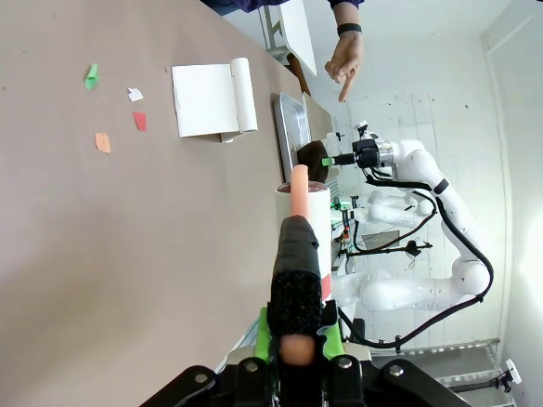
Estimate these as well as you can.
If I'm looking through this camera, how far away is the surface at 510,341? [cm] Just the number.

307.8

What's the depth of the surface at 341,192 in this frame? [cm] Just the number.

363.1

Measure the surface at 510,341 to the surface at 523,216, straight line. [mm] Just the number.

1538

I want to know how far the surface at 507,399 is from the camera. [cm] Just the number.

258.8

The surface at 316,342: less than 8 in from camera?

Yep

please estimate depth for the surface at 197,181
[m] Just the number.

0.480

